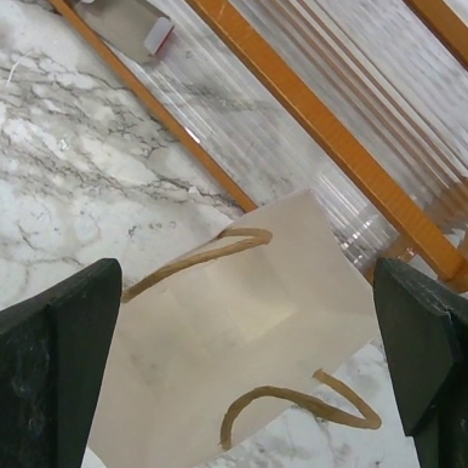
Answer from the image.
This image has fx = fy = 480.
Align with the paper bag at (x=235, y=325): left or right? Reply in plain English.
Hmm, left.
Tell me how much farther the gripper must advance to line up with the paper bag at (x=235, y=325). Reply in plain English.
It's 11.2 centimeters.
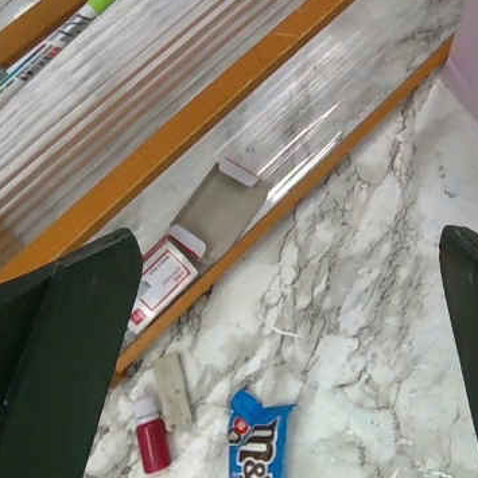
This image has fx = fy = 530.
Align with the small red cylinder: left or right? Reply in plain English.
Hmm, left.
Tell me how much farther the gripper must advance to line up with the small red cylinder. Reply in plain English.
It's 0.6 centimeters.
